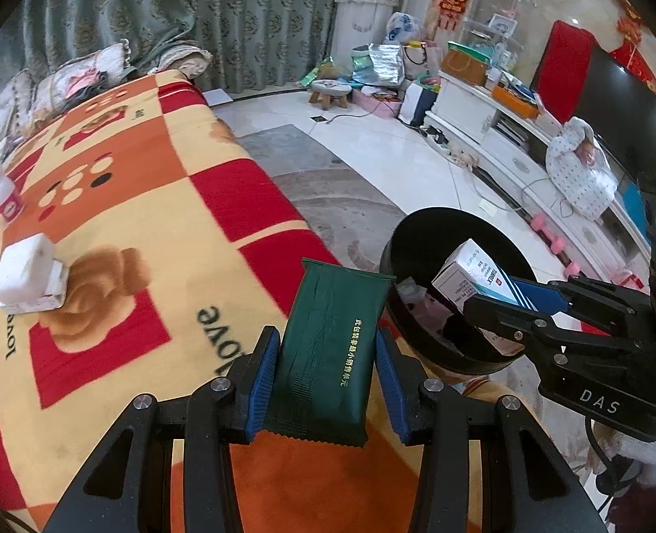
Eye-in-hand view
Query: Which of these two is further from the camera: the point at (302, 271), the point at (407, 152)?
Result: point at (407, 152)
Query: Distance of the point at (352, 488) from the lens? (in metres) Round it. Number only.
Result: 0.12
Query: How far does the point at (206, 325) lie from the point of view of this shot? (in metres) Round it. Number only.
Result: 0.17
Query: Along the viewing direction, how far away is the point at (197, 271)? (in metres) Round it. Number only.
Result: 0.20
Query: Find the distance between the point at (342, 150) and the camera. (in metres) Round it. Number only.
Result: 1.25
